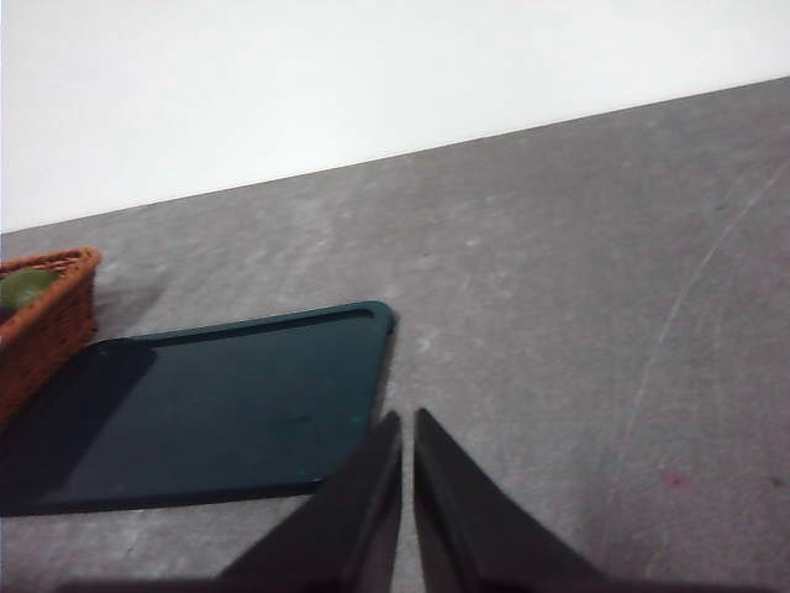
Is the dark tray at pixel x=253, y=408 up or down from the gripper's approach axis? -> down
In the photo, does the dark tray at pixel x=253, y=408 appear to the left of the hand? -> yep
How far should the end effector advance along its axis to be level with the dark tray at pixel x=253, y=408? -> 19.0 cm
